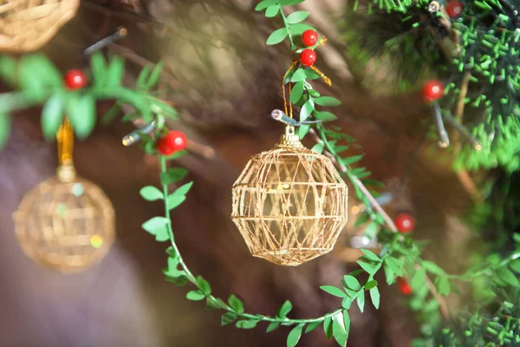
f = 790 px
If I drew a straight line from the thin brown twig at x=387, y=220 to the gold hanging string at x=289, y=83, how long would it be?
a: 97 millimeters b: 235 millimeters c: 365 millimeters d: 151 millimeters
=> a
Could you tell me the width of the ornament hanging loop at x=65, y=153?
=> 8 millimeters.
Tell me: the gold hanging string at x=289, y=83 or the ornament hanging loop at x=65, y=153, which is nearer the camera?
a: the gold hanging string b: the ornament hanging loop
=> a
